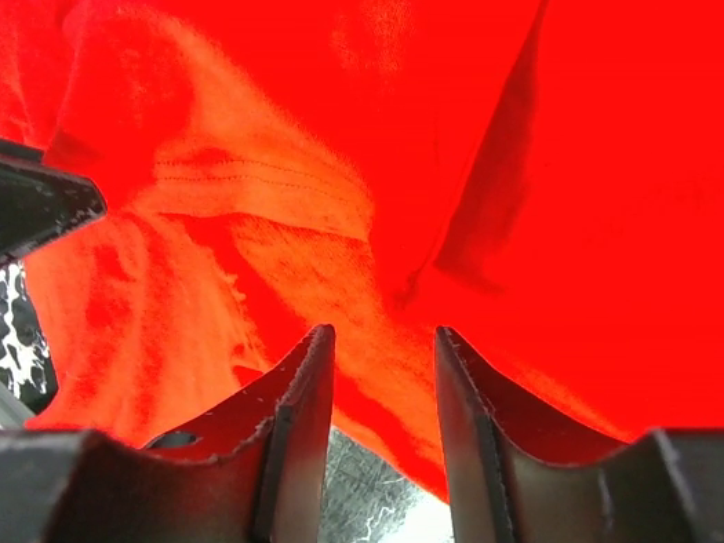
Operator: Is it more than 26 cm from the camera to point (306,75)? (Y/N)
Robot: N
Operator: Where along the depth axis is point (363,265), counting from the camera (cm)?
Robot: 18
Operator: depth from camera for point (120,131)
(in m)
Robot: 0.19
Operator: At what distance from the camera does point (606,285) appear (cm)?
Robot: 15
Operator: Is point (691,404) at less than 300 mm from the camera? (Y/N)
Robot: Y
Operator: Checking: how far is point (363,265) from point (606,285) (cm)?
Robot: 8
